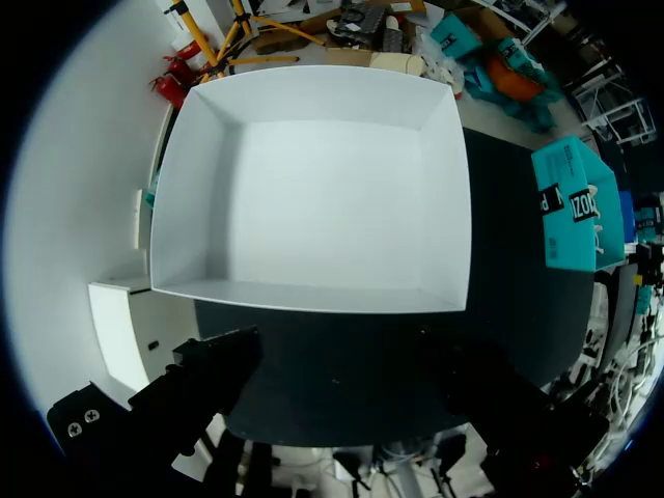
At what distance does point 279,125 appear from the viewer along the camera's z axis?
0.339 metres

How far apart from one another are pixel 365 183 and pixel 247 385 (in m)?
0.432

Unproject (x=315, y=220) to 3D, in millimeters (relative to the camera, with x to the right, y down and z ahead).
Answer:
(-35, -54, 343)

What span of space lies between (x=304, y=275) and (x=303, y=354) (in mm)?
138

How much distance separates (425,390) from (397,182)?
15.68 inches

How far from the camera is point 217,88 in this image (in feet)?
0.709

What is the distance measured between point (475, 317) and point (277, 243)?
15.25 inches

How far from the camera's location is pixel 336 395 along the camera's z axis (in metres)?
0.348

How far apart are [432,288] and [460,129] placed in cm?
22.3

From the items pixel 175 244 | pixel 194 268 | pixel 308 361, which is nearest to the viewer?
pixel 175 244

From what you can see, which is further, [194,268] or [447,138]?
[194,268]

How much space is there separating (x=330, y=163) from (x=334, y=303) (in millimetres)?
228

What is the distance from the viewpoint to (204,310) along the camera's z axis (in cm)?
34.2

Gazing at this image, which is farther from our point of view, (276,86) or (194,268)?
(194,268)

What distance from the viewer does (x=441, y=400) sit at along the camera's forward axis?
35.1 cm

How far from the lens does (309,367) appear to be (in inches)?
13.64

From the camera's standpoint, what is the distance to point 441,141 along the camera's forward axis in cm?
25.8

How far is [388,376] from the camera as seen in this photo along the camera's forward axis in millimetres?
348

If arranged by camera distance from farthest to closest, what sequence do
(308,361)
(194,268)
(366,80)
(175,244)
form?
(308,361)
(194,268)
(175,244)
(366,80)

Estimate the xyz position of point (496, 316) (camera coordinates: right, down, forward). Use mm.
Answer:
(324, 127, 350)

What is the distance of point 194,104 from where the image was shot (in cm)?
21.8

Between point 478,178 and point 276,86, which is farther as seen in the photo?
point 478,178

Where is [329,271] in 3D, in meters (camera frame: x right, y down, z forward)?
(-0.013, 0.026, 0.345)
